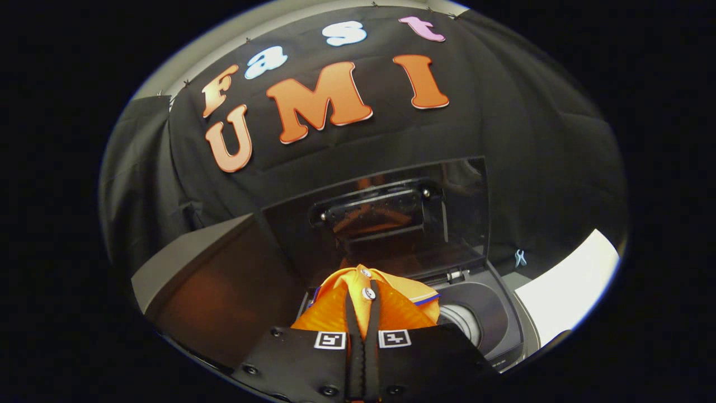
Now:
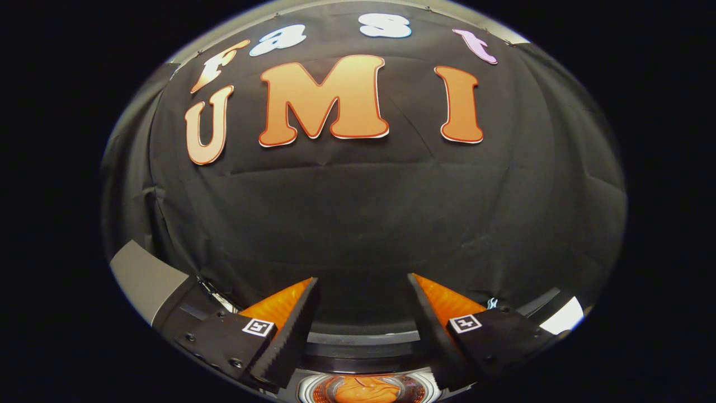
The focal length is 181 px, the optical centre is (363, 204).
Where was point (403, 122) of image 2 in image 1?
[381, 104]
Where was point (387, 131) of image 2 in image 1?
[371, 112]
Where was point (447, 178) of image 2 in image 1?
[430, 137]
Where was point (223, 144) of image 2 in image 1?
[251, 150]
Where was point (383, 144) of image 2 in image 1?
[372, 122]
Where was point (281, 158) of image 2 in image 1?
[300, 149]
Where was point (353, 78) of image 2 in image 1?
[336, 82]
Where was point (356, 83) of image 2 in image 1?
[338, 84]
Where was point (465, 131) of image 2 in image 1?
[432, 99]
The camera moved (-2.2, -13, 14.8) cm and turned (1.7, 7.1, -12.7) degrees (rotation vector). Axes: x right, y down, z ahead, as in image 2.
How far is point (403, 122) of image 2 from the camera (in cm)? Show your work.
In image 1: (381, 104)
Lens distortion: too large to triangulate
Estimated depth: about 43.3 cm
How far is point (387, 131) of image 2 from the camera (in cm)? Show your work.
In image 1: (371, 112)
Lens distortion: too large to triangulate
Estimated depth: about 44.2 cm
